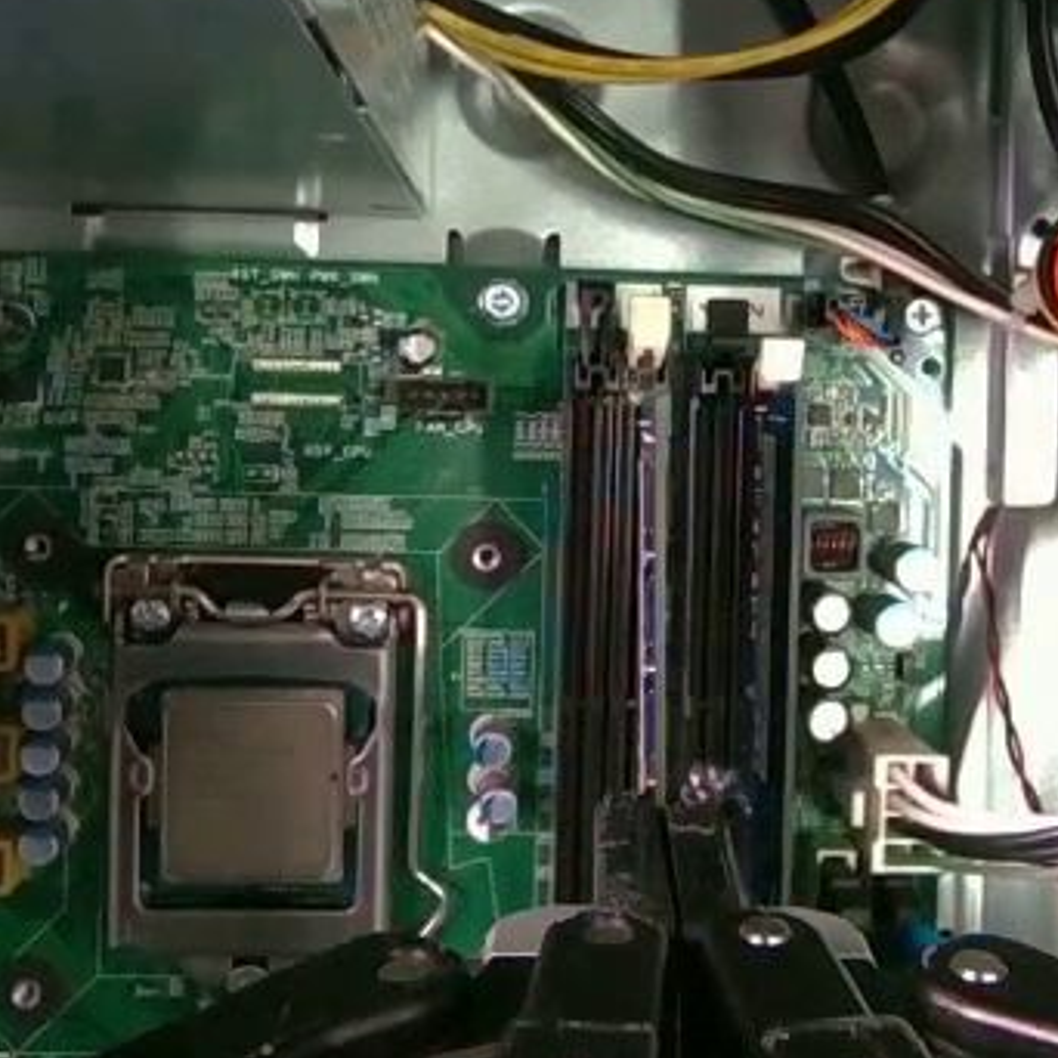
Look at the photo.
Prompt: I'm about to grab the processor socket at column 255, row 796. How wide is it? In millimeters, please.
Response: 30 mm

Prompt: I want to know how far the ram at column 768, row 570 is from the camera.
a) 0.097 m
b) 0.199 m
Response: b

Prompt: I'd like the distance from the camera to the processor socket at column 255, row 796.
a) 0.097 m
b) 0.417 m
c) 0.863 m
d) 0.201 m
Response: d

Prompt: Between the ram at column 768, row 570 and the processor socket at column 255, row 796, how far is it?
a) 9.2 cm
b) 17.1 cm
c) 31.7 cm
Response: a

